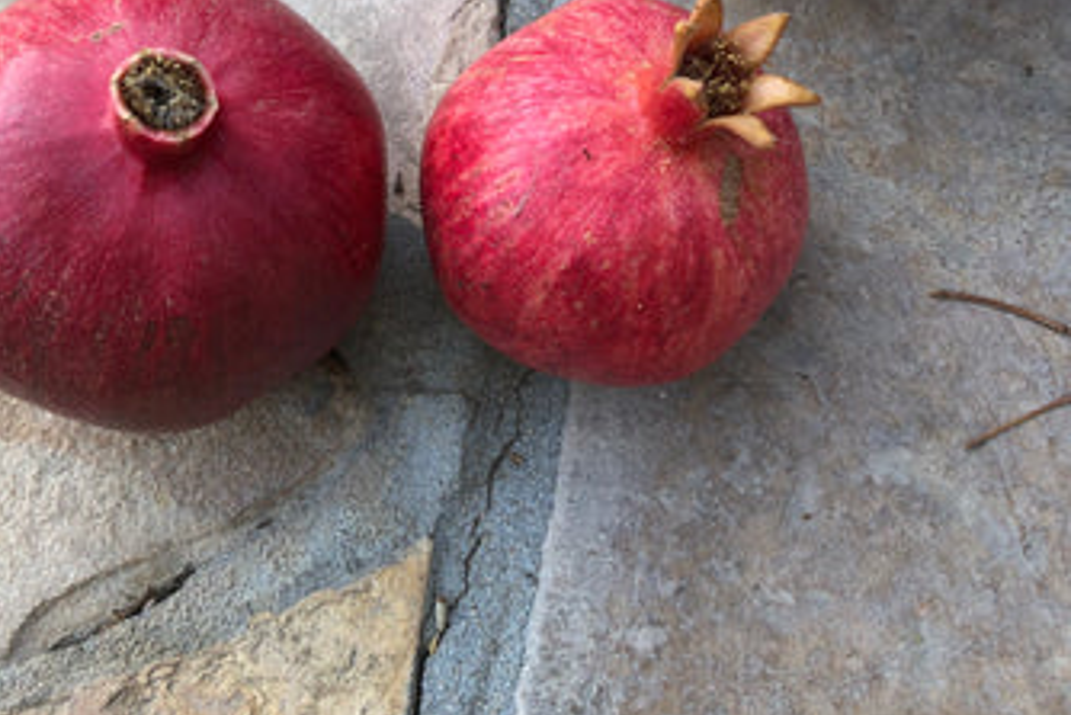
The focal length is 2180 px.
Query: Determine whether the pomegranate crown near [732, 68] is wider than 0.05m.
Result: nope
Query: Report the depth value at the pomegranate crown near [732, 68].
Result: around 0.480m
